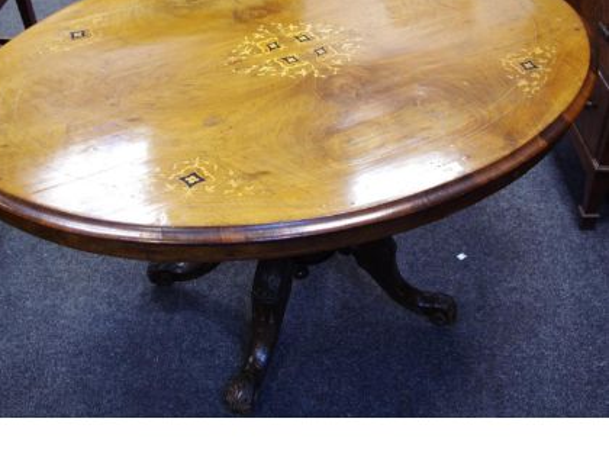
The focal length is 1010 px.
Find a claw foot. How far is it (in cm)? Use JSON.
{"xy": [241, 393], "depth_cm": 222.2}
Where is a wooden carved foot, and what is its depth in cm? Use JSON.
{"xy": [261, 331], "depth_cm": 227.4}
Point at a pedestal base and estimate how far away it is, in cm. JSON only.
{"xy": [279, 299], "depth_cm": 222.4}
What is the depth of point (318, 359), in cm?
233.8
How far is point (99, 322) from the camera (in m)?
2.460
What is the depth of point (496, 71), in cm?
200.5
